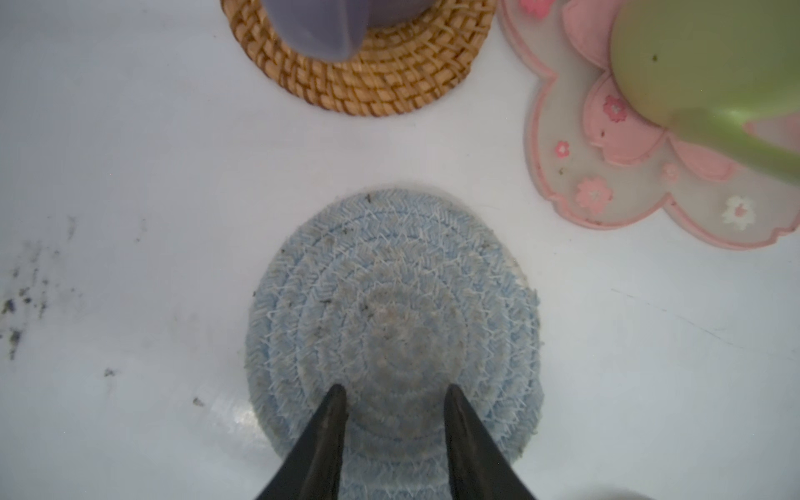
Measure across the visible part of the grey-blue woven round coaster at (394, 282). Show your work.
Actual size ≈ 10.8 cm
Edges: (245, 343), (540, 343)
Size in the image = 540 − 245 = 295 px
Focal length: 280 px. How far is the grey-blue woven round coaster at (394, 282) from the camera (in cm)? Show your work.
Distance = focal length × actual size ÷ size in the image = 280 × 10.8 ÷ 295 = 10.3 cm
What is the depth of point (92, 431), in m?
0.096
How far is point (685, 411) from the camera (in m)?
0.113
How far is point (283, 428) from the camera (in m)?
0.098
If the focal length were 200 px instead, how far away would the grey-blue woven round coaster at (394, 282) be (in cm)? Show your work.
Distance = focal length × actual size ÷ size in the image = 200 × 10.8 ÷ 295 = 7.3 cm
